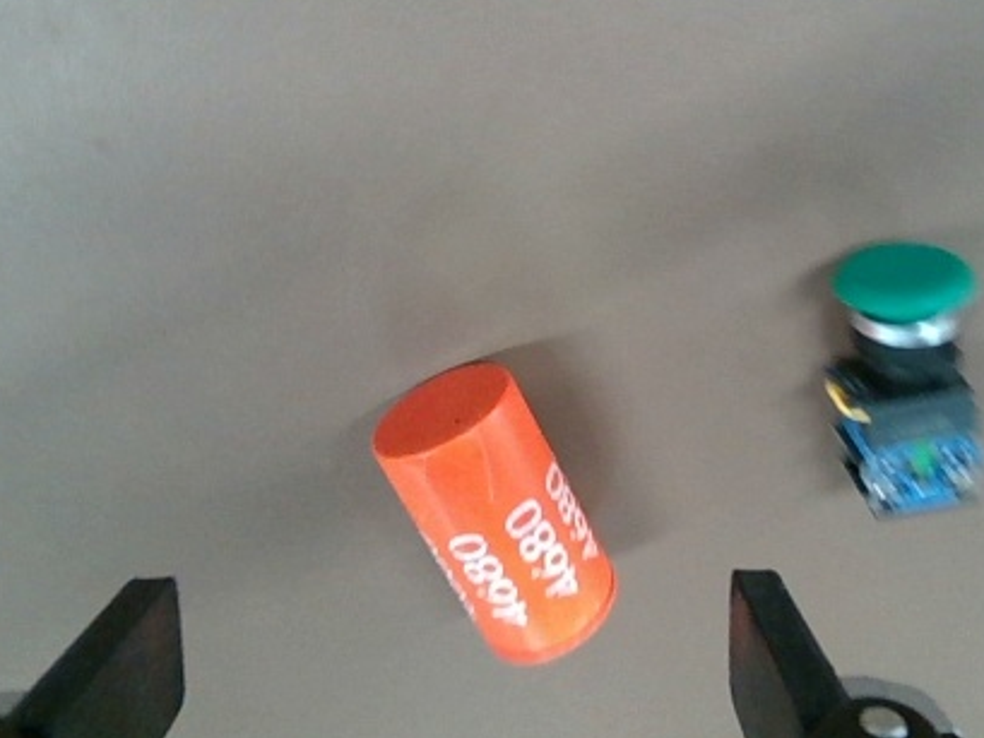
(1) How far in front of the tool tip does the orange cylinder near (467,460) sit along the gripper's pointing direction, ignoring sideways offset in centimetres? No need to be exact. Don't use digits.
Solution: Ten centimetres
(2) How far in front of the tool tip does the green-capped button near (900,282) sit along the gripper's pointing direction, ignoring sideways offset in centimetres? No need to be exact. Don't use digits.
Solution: Ten centimetres
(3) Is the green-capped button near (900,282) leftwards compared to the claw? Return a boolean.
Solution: False
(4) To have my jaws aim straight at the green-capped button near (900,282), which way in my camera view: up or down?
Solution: Up
